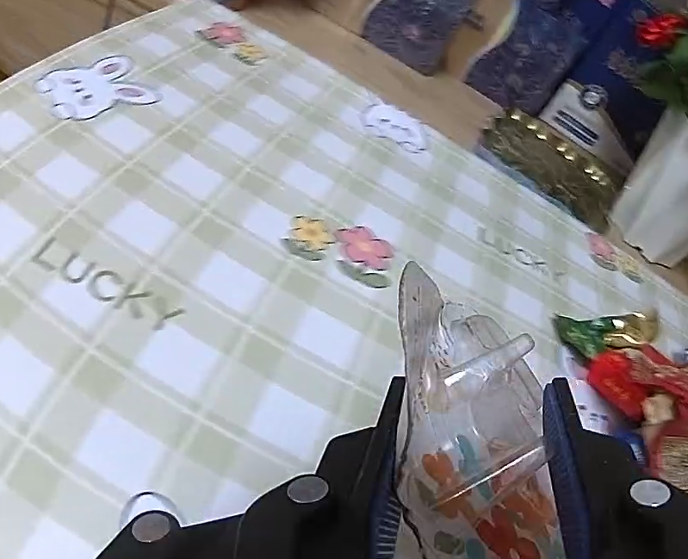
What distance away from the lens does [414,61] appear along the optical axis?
0.701m

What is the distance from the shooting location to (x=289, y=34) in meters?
0.625

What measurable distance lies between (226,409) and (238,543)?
19.7 centimetres

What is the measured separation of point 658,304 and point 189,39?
564 millimetres

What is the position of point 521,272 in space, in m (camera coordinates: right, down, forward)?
(0.152, -0.006, 0.439)

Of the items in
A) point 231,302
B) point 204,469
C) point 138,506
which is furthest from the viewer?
point 231,302

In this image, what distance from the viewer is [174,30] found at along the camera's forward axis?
1.516 ft

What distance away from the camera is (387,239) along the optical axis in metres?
0.394

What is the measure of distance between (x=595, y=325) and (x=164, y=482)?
33.4 cm

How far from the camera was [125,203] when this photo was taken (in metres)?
0.313

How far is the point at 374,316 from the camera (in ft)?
1.116

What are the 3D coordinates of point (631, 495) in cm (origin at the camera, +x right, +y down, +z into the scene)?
(4.2, 3.5, 6.8)

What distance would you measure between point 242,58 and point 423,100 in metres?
0.268

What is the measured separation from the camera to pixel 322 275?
345 mm

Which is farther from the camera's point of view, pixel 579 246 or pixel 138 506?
pixel 579 246

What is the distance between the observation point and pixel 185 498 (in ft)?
0.725

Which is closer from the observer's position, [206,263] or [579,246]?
[206,263]

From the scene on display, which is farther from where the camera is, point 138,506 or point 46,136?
point 46,136

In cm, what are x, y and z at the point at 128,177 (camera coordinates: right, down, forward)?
(-14.5, -6.3, 32.7)

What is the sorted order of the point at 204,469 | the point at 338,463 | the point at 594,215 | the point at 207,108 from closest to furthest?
the point at 338,463 < the point at 204,469 < the point at 207,108 < the point at 594,215

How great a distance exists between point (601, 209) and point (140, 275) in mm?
612

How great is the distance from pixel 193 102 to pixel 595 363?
0.382 m

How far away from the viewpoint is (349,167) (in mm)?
434
